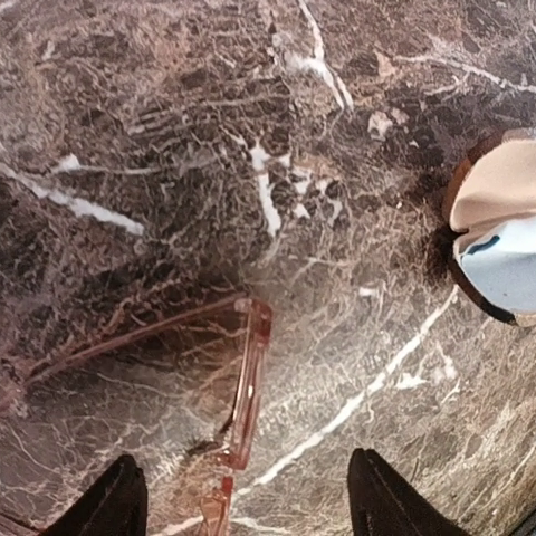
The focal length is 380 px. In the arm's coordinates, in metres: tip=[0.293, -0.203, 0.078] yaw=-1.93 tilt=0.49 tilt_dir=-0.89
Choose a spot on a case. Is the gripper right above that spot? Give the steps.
Case: pixel (523, 173)
Spot straight below the gripper: (207, 398)
Gap right in the picture ~ 0.157 m
Gap up in the picture ~ 0.100 m
Picture right, in the arm's axes = (cos(yaw), sin(yaw)) = (cos(-1.93), sin(-1.93)) = (-0.352, -0.936)
Picture up, in the arm's axes = (-sin(yaw), cos(yaw)) = (0.936, -0.352)
Move = gap right * picture right + gap up * picture up = 0.157 * (-0.352, -0.936) + 0.100 * (0.936, -0.352) = (0.038, -0.182) m
Goal = tip + move = (0.293, -0.203) + (0.038, -0.182) = (0.331, -0.385) m
Distance to move = sqrt(0.038**2 + (-0.182)**2) = 0.186 m
Lined up (within 0.02 m)? 0.186 >= 0.02, so no
